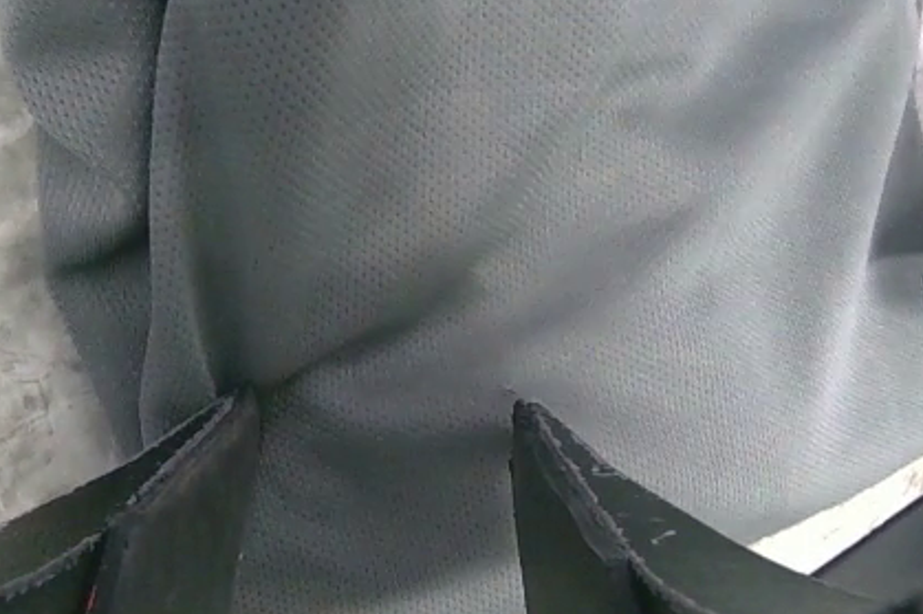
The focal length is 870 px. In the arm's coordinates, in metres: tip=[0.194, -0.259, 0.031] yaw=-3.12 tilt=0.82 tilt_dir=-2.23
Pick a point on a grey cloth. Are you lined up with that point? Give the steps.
Grey cloth: at (450, 100)
Going straight down, the gripper lands at: (366, 407)
Offset right in the image: about 0.010 m
Offset up in the image: about 0.053 m
Image right, in the arm's axes = (cos(yaw), sin(yaw)) = (cos(-3.12), sin(-3.12)) = (-1.000, -0.022)
Image up, in the arm's axes = (-sin(yaw), cos(yaw)) = (0.022, -1.000)
Move = offset right * image right + offset up * image up = 0.010 * (-1.000, -0.022) + 0.053 * (0.022, -1.000) = (-0.009, -0.053) m
Goal = tip + move = (0.194, -0.259) + (-0.009, -0.053) = (0.185, -0.312) m
Length of the move = sqrt((-0.009)^2 + (-0.053)^2) = 0.054 m
Lined up (within 0.02 m)? 0.054 >= 0.02, so no
